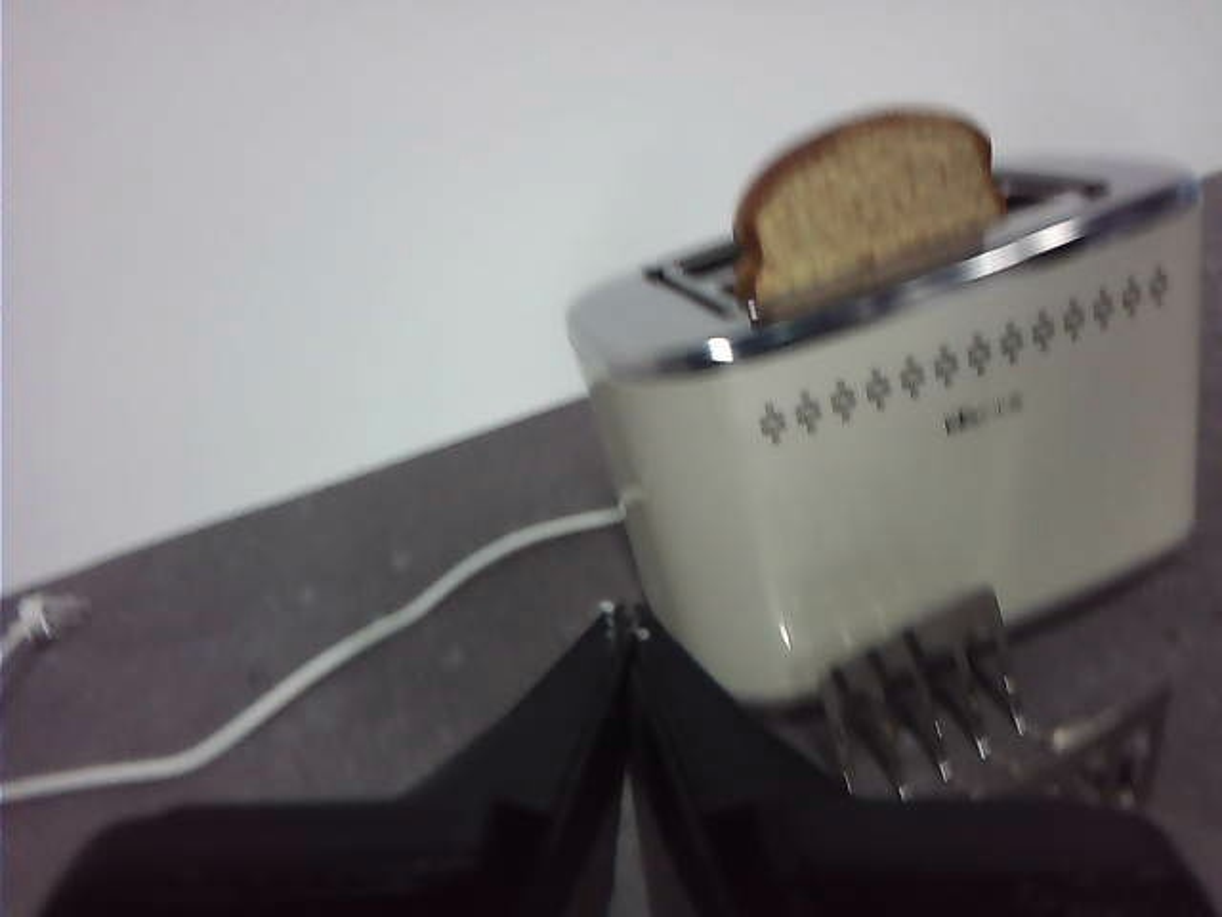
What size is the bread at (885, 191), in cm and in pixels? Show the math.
Physical span ≈ 9.9 cm
Edge pixels: (742, 252), (990, 147)
Span in pixels = √((990 - 742)² + (252 - 147)²) = 269 px
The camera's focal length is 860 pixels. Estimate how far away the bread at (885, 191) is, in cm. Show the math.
Distance = focal length × physical span / span in pixels = 860 × 9.9 / 269 = 31.7 cm
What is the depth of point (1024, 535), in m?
0.35
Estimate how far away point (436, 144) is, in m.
0.70
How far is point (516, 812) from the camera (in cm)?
6.4
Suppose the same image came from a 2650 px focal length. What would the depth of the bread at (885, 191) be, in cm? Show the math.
Distance = focal length × physical span / span in pixels = 2650 × 9.9 / 269 = 97.5 cm
